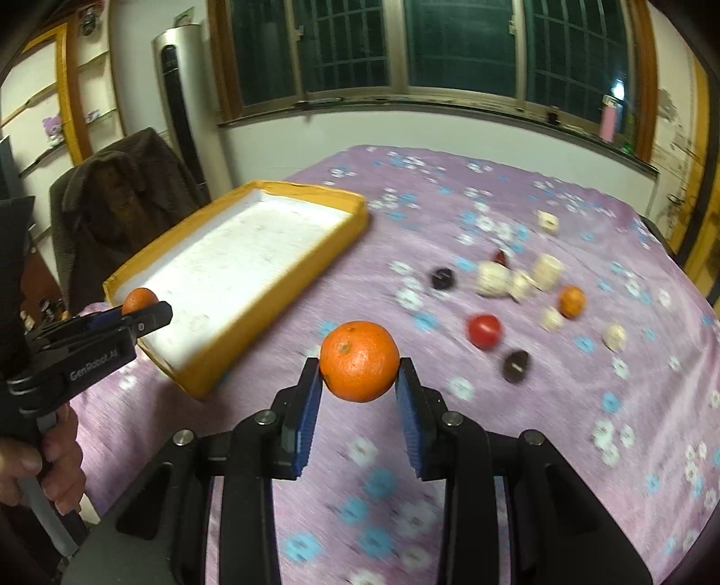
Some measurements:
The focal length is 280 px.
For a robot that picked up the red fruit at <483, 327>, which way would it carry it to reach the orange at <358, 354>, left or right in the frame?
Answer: left
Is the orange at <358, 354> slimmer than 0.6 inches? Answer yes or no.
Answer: no
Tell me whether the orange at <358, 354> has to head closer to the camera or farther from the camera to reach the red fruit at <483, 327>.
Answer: farther
